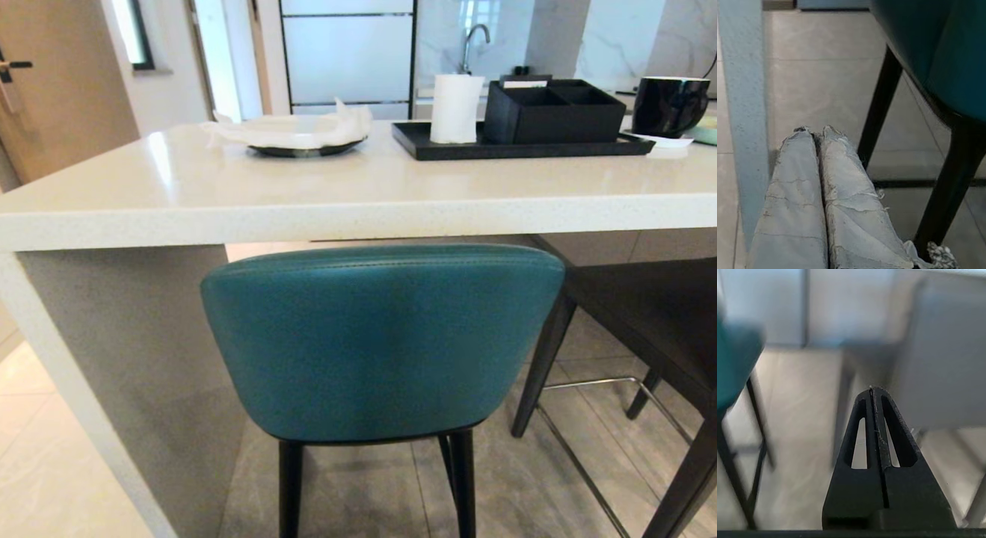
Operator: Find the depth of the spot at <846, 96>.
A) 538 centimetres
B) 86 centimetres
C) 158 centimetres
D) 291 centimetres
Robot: C) 158 centimetres
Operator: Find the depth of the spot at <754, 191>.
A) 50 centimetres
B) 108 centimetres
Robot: A) 50 centimetres
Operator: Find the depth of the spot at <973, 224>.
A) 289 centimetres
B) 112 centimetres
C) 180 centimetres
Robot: B) 112 centimetres
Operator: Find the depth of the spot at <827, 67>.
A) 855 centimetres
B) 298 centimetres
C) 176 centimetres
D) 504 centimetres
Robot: C) 176 centimetres
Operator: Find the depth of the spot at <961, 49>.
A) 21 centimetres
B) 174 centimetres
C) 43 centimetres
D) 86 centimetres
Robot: C) 43 centimetres
